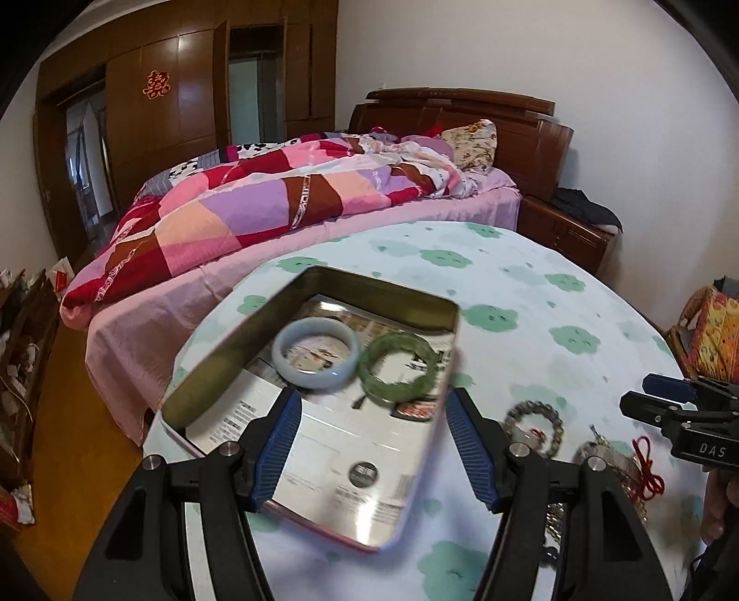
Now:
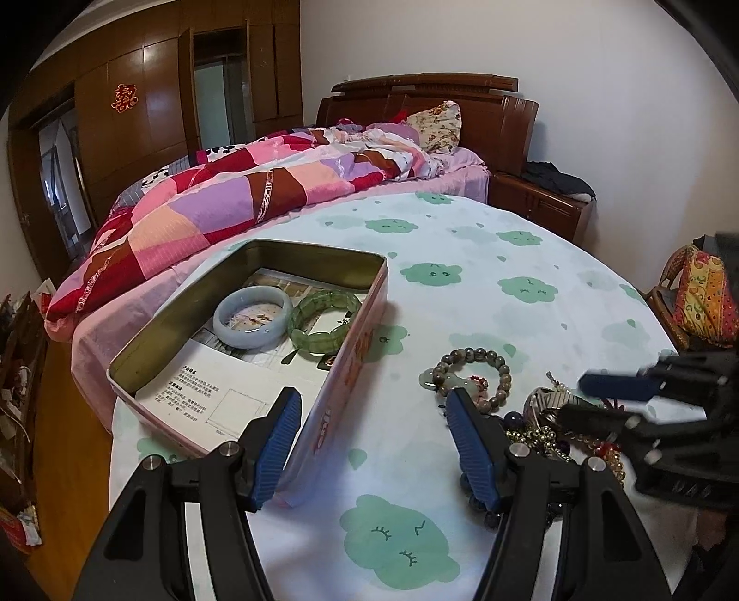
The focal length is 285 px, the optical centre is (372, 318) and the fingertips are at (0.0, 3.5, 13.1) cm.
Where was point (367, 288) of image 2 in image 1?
[433, 330]
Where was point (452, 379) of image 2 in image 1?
[515, 432]
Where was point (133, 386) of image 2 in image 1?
[181, 420]
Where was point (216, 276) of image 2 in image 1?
[273, 302]
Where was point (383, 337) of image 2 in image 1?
[450, 384]
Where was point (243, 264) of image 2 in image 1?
[299, 288]
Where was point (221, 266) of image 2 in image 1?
[281, 293]
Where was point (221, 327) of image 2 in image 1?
[282, 362]
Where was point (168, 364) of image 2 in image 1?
[221, 396]
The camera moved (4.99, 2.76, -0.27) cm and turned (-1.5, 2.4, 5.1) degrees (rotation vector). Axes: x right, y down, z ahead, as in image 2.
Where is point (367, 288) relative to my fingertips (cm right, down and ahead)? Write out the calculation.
Same point in image 1: (433, 330)
Lens distortion: small
Corrected for the turn = (433, 330) rotated by (1.5, -2.4, -5.1) degrees = (421, 318)
Disparity in x = 421 − 367 = 54 px
Pixels from centre = 421 − 372 = 49 px
Depth = (focal length × move right − pixels from centre × move ahead) ÷ disparity = (285 × 4.99 − 49 × (-0.27)) ÷ 54 = (1422.15 − (-13.23)) ÷ 54 = 1435.38 ÷ 54 = 26.6 cm
Right of the camera = (x − centre x) × depth ÷ focal length = (367 − 372) × 26.6 ÷ 285 = -0.5 cm
Down from the camera = (y − centre y) × depth ÷ focal length = (288 − 318) × 26.6 ÷ 285 = -2.8 cm
Offset = (right, down, depth) − fingertips = (-0.5, -2.8, 26.6) − (0.0, 3.5, 13.1) = (-0.5, -6.3, 13.5) cm
Between the fingers? no
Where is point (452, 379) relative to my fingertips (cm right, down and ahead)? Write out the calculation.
Same point in image 1: (515, 432)
Lens distortion: too large to triangulate
Depth by eye ≈ 18.5 cm
Right of the camera ≈ 5.4 cm
Down from the camera ≈ 4.1 cm
Offset = (right, down, depth) − fingertips = (5.4, 4.1, 18.5) − (0.0, 3.5, 13.1) = (5.4, 0.6, 5.4) cm
Between the fingers? no
